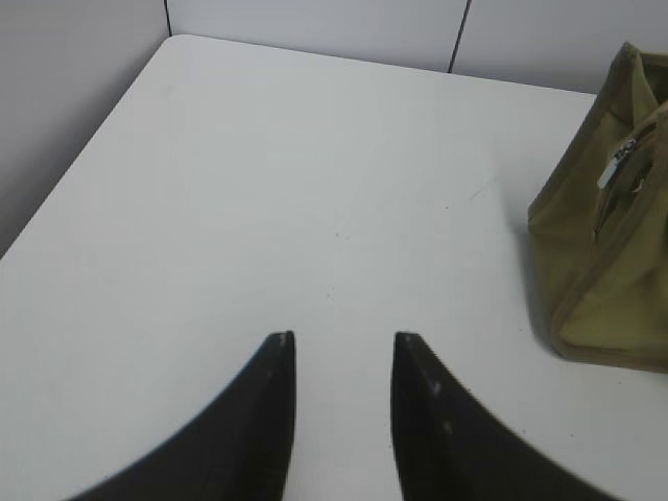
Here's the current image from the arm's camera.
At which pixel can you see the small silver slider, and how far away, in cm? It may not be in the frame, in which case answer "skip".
x=625, y=151, 34.5 centimetres

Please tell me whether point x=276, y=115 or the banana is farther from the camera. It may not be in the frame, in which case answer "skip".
skip

